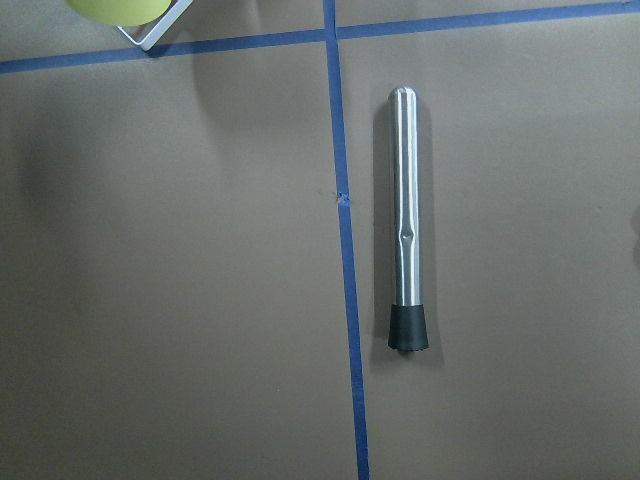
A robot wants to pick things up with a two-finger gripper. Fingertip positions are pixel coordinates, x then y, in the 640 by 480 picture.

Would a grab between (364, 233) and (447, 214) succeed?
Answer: Yes

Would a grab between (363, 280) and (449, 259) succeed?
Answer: Yes

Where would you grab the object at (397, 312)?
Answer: [[377, 218], [432, 218]]

